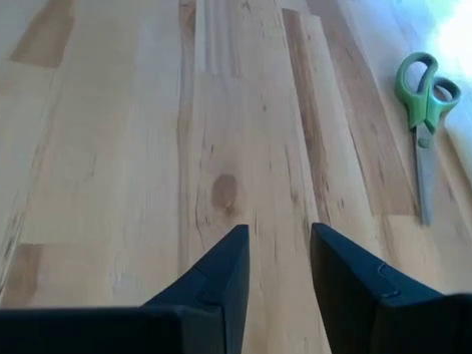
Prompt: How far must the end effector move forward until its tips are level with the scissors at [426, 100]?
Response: 8.7 in

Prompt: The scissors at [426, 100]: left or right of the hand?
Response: Right

